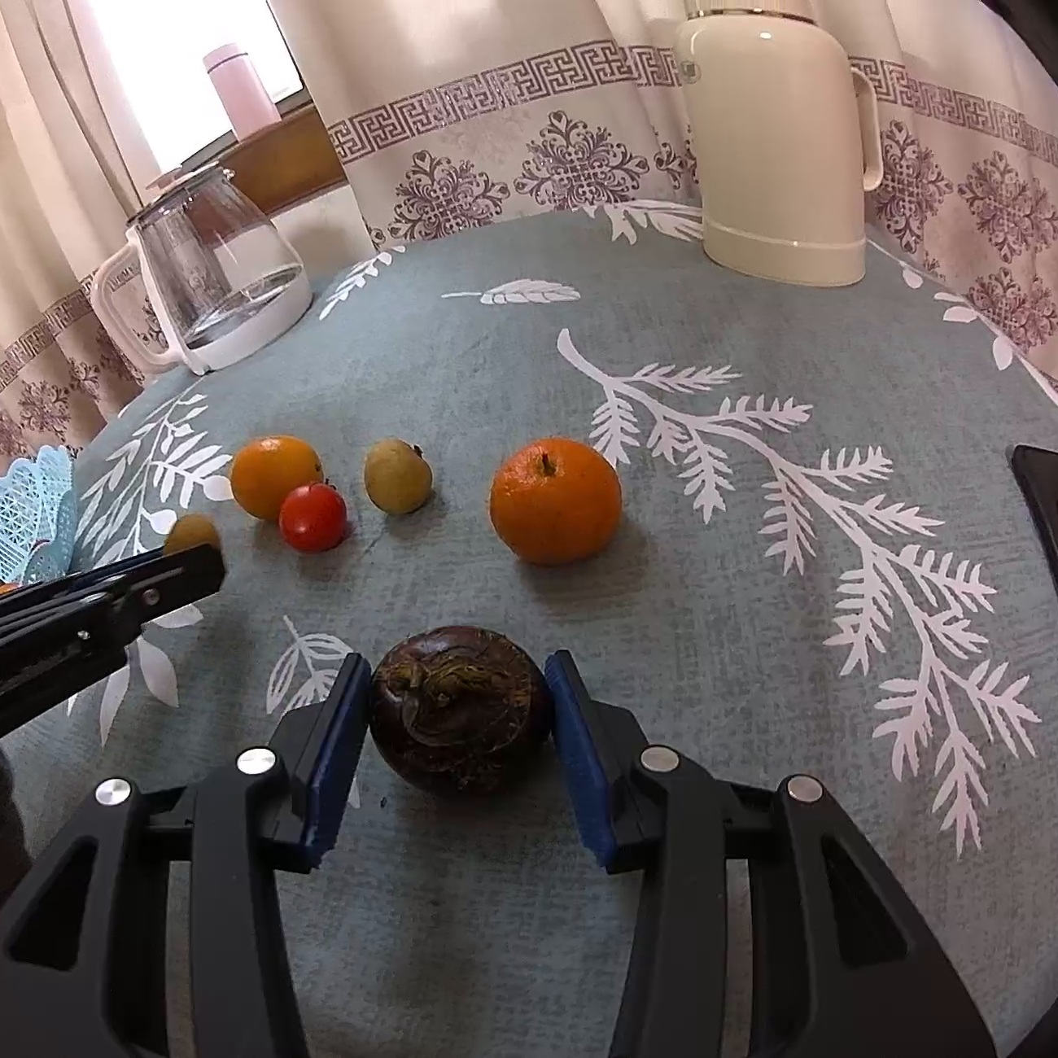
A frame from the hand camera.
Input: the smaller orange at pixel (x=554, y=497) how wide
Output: Approximately 3.8 centimeters
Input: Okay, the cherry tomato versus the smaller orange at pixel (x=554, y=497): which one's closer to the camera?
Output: The smaller orange
